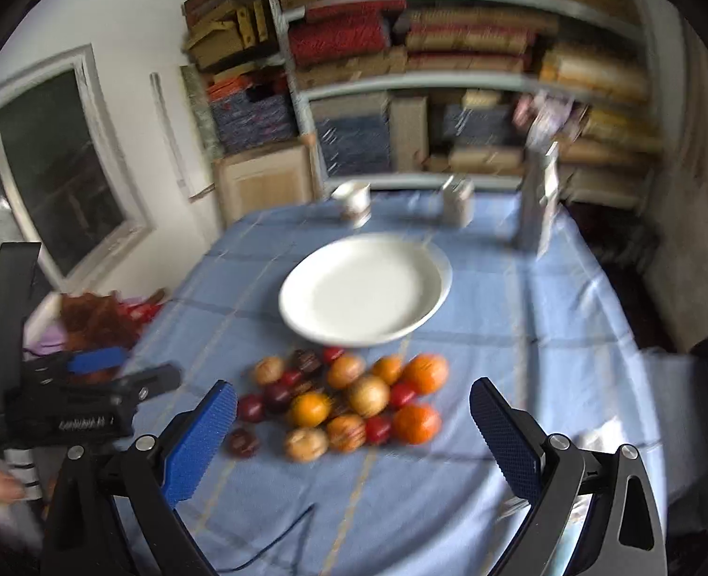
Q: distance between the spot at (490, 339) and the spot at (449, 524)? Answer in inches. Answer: 9.6
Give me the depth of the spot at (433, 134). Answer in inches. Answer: 52.4
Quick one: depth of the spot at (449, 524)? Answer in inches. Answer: 7.8
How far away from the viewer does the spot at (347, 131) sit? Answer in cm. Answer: 132.5
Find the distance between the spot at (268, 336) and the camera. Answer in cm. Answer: 44.2
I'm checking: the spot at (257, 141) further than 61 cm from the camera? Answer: Yes
